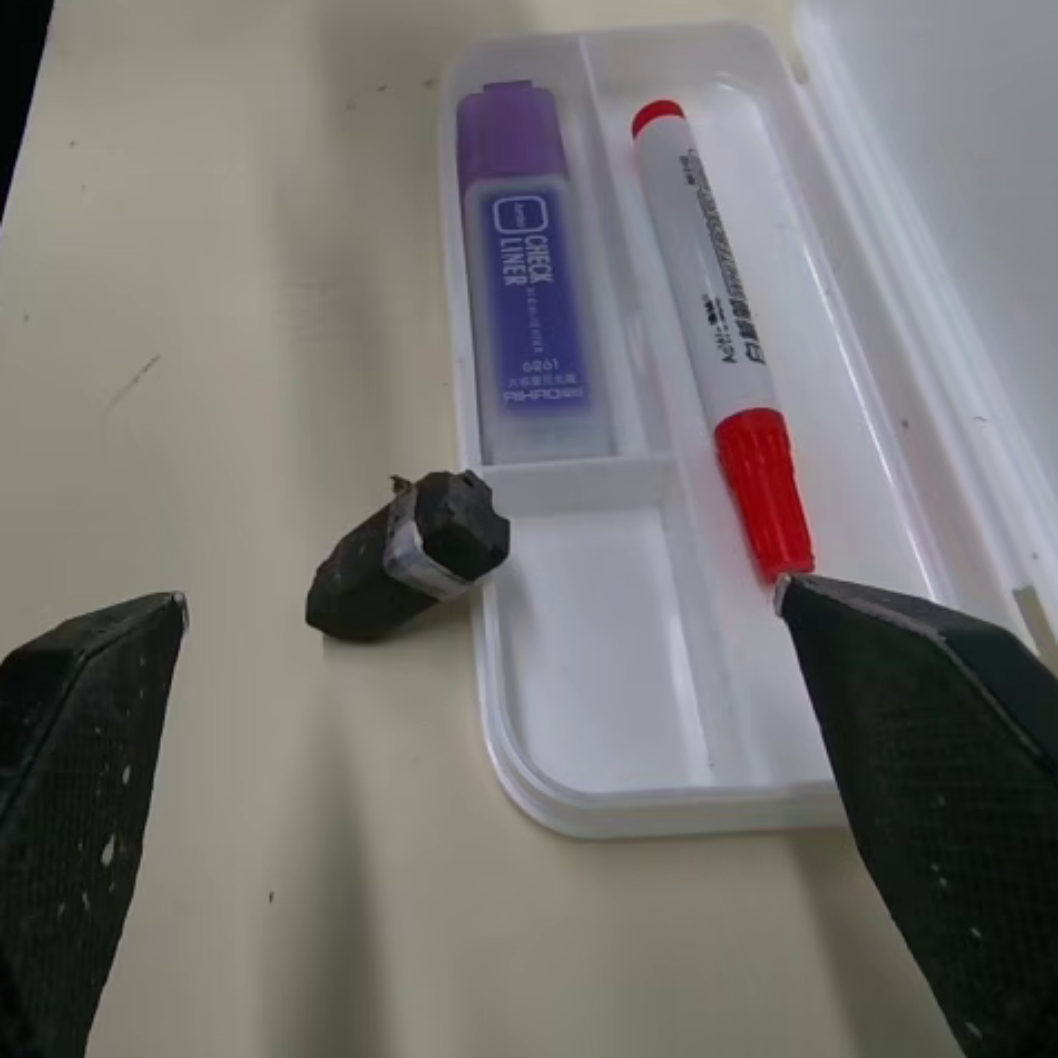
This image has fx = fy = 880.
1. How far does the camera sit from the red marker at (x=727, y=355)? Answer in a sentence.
The red marker at (x=727, y=355) appears at a camera distance of 180 mm.
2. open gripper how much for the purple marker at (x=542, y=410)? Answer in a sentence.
The true width of the purple marker at (x=542, y=410) is 23 mm.
